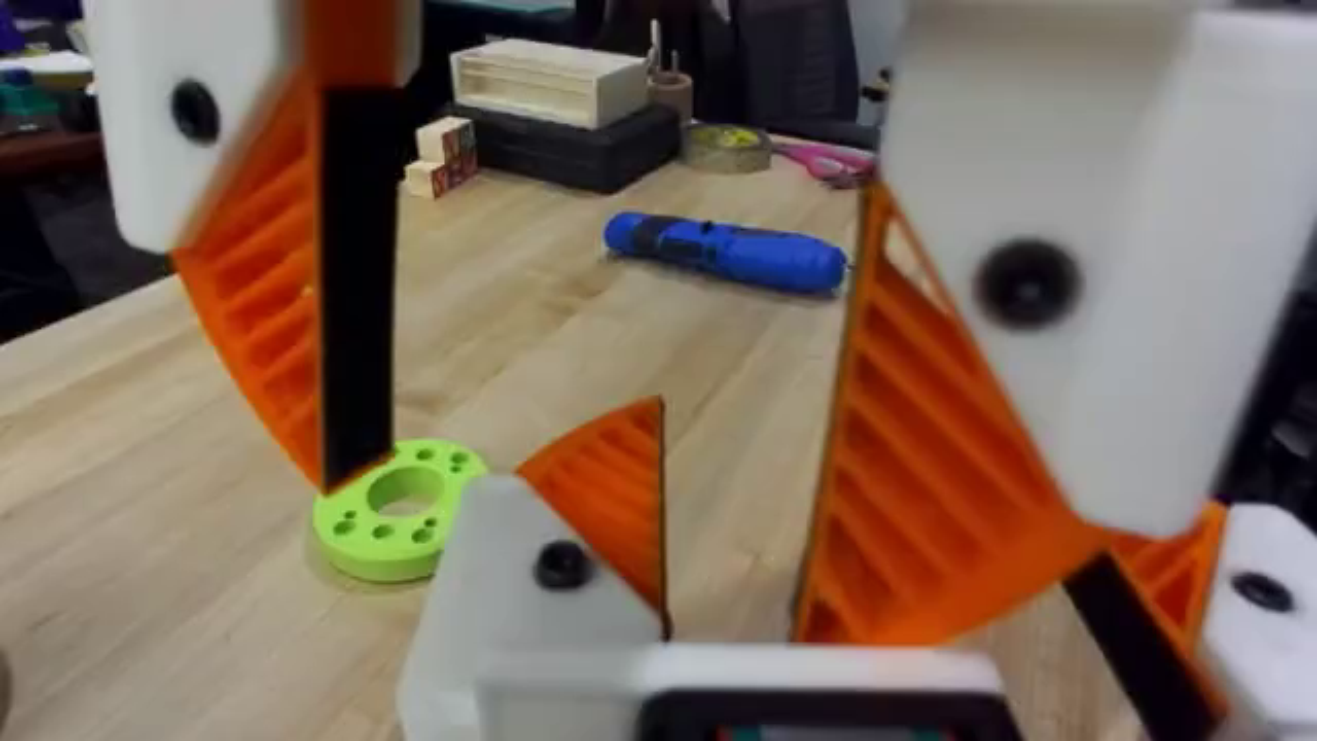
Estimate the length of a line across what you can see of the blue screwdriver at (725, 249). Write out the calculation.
True size: about 4.2 cm
Edge pixels: (720, 276), (730, 225)
Size in pixels = sqrt((730 - 720)^2 + (276 - 225)^2) = 52 px
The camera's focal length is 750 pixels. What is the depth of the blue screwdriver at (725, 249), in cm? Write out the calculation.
Distance from the camera = focal length * true size / size in pixels = 750 * 4.2 / 52 = 60.6 cm
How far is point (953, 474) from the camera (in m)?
0.120
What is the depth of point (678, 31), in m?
1.640
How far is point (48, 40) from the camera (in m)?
1.773
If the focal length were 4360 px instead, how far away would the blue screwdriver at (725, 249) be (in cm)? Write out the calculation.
Distance from the camera = focal length * true size / size in pixels = 4360 * 4.2 / 52 = 352.2 cm
